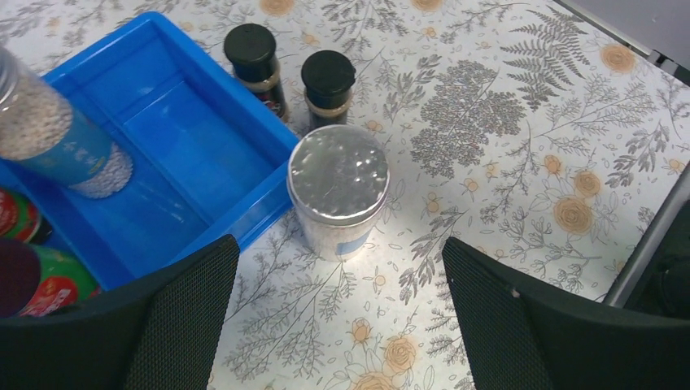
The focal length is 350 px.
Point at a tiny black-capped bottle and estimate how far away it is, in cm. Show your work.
Position in the image: (250, 41)
Endpoints: (236, 77), (279, 70)
Apparent size = sqrt((279 - 236)^2 + (77 - 70)^2) = 44 px
Real size ≈ 3.6 cm
Distance from the camera = focal length * real size / apparent size = 350 * 3.6 / 44 = 28.6 cm
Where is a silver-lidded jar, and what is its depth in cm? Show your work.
Position in the image: (338, 174)
Endpoints: (288, 192), (386, 192)
Apparent size = 386 - 288 = 98 px
Real size ≈ 5.3 cm
Distance from the camera = focal length * real size / apparent size = 350 * 5.3 / 98 = 18.9 cm
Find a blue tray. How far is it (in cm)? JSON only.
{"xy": [207, 142], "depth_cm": 35.3}
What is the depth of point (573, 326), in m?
0.066
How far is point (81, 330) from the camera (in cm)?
6.0
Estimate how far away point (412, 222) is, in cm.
34.0
